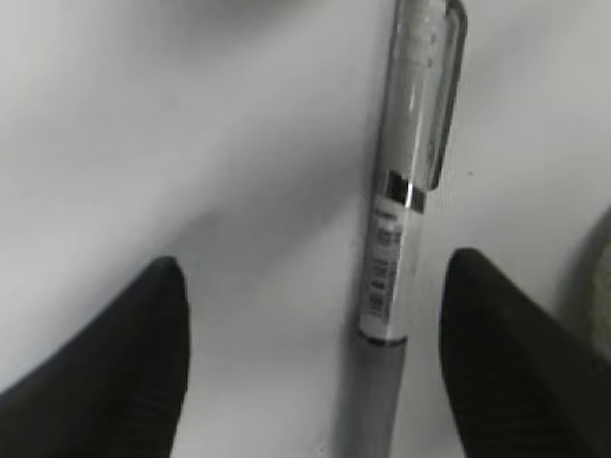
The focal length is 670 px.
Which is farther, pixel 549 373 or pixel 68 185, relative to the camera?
pixel 68 185

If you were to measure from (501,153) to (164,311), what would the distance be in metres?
0.088

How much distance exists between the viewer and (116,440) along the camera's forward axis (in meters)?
0.085

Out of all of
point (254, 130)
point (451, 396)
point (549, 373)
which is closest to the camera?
point (549, 373)

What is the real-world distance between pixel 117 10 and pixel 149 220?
0.042m

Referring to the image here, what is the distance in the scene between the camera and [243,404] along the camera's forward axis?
0.530 ft

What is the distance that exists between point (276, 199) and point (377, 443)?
0.215ft

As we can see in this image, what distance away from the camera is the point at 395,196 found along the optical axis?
147 mm

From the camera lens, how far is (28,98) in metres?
0.129

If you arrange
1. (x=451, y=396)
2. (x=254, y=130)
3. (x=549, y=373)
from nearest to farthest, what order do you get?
1. (x=549, y=373)
2. (x=451, y=396)
3. (x=254, y=130)

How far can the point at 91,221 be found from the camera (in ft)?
0.460

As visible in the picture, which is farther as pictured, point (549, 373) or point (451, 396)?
point (451, 396)

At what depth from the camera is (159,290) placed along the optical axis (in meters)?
0.104

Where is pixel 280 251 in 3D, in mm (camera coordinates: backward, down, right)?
(-149, 5, -5)

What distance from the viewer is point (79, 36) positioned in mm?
127

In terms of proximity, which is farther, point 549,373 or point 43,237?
point 43,237

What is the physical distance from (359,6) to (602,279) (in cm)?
8.5

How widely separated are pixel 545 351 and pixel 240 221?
0.075 meters

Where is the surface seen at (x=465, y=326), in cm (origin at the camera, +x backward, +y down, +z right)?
(-10.7, 1.5, 2.5)

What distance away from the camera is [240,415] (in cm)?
16.3

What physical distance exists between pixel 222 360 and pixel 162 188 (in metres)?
0.043

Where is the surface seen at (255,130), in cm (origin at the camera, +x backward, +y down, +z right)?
(-13.9, -2.0, -1.0)

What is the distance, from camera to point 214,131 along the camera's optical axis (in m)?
0.137
